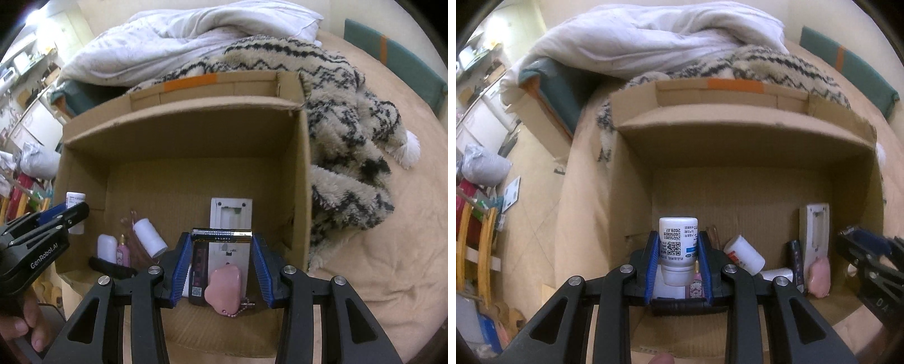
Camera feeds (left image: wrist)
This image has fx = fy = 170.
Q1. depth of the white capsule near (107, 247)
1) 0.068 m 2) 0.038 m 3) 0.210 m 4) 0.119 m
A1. 3) 0.210 m

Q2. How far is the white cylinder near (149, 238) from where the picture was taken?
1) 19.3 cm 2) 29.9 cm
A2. 1) 19.3 cm

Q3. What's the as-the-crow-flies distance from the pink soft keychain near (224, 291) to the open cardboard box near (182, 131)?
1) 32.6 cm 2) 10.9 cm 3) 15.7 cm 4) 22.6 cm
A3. 3) 15.7 cm

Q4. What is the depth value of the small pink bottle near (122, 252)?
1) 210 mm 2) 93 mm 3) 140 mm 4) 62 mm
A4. 1) 210 mm

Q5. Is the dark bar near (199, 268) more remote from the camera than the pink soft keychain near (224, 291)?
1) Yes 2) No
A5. 1) Yes

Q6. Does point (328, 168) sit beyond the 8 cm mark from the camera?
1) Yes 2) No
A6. 1) Yes

